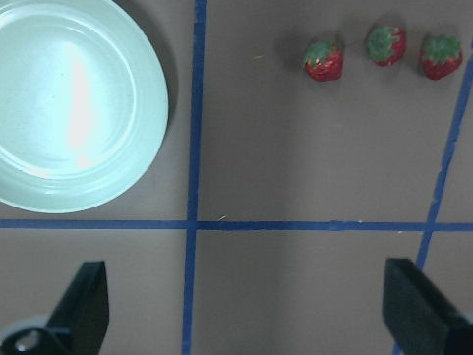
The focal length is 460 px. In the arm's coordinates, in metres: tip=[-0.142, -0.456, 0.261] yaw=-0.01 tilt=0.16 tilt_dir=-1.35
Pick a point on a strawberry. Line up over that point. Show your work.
Strawberry: pixel (441, 52)
Where the gripper would land: (219, 95)
Gap right in the picture ≈ 0.178 m
Gap up in the picture ≈ 0.037 m
Picture right, in the arm's axes = (cos(yaw), sin(yaw)) = (cos(-0.01), sin(-0.01)) = (1.000, -0.010)
Picture up, in the arm's axes = (-sin(yaw), cos(yaw)) = (0.010, 1.000)
Move = gap right × picture right + gap up × picture up = 0.178 × (1.000, -0.010) + 0.037 × (0.010, 1.000) = (0.178, 0.035) m
Goal = tip + move = (-0.142, -0.456) + (0.178, 0.035) = (0.036, -0.421) m
Distance to move = √(0.178² + 0.035²) = 0.181 m
Already lined up (within 0.02 m)? 0.181 ≥ 0.02, so no
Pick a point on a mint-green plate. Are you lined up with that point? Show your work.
Mint-green plate: pixel (44, 101)
Where the gripper would land: (219, 95)
Gap right in the picture ≈ -0.148 m
Gap up in the picture ≈ 0.001 m
Picture right, in the arm's axes = (cos(yaw), sin(yaw)) = (cos(-0.01), sin(-0.01)) = (1.000, -0.010)
Picture up, in the arm's axes = (-sin(yaw), cos(yaw)) = (0.010, 1.000)
Move = gap right × picture right + gap up × picture up = -0.148 × (1.000, -0.010) + 0.001 × (0.010, 1.000) = (-0.148, 0.002) m
Goal = tip + move = (-0.142, -0.456) + (-0.148, 0.002) = (-0.290, -0.454) m
Distance to move = √((-0.148)² + 0.002²) = 0.148 m
Lined up (within 0.02 m)? 0.148 ≥ 0.02, so no
